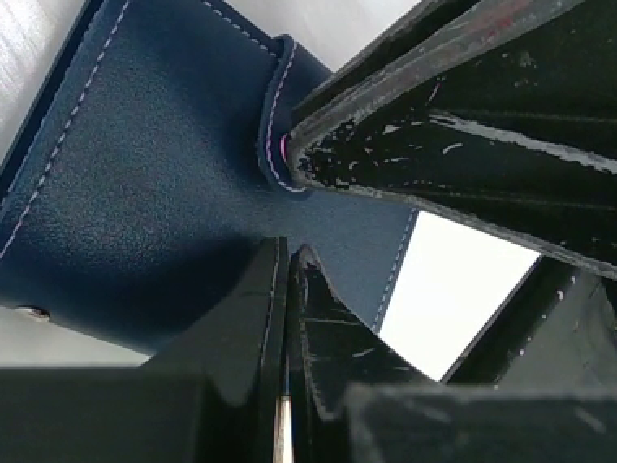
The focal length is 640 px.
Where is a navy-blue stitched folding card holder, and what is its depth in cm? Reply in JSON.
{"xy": [137, 194], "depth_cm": 12.4}
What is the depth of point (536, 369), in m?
0.24
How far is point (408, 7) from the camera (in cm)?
19.7
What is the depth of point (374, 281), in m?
0.17
